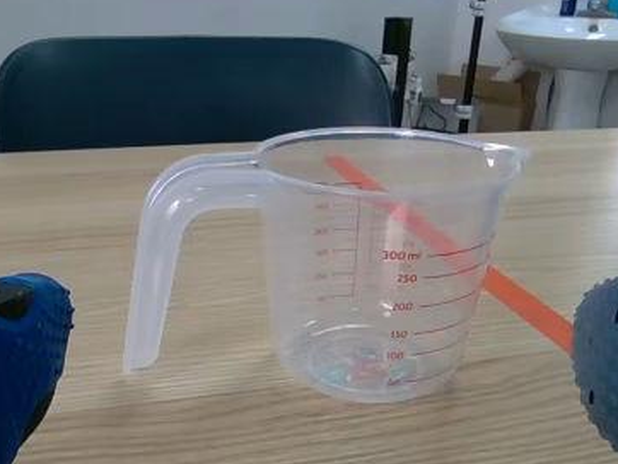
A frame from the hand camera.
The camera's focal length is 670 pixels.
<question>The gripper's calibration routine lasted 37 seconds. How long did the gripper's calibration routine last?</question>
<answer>37 seconds.</answer>
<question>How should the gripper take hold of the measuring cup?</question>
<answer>It should grasp the handle gently and keep the cup upright.</answer>
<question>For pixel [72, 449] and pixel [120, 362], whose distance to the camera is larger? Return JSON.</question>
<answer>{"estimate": "pixel [120, 362]"}</answer>
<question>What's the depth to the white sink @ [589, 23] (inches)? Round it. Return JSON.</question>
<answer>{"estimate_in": 92}</answer>
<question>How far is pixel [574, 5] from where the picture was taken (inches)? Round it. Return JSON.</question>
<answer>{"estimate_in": 94}</answer>
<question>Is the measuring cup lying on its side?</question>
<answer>No, it is upright.</answer>
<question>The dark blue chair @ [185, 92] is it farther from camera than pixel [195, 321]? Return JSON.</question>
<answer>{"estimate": true}</answer>
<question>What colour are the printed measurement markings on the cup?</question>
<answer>Red.</answer>
